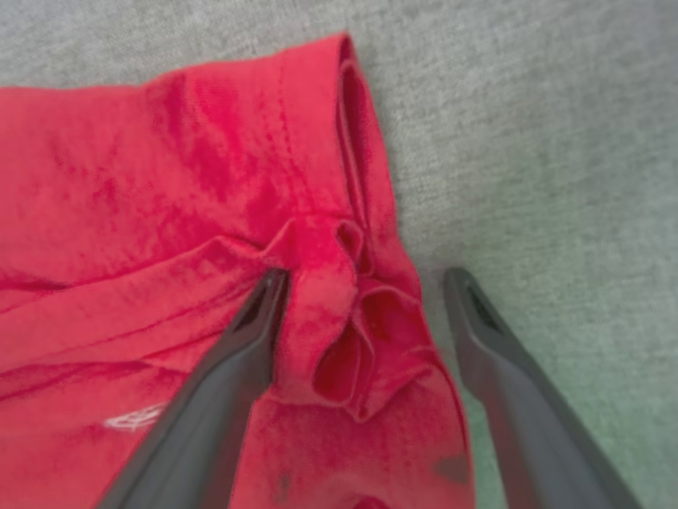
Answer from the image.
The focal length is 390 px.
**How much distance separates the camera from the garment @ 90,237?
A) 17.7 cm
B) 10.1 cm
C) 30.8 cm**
B)

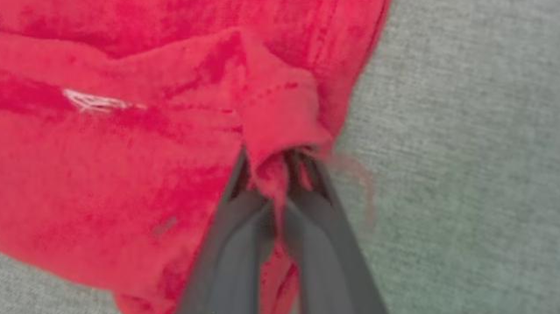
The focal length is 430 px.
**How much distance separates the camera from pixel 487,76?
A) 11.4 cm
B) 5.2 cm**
A)

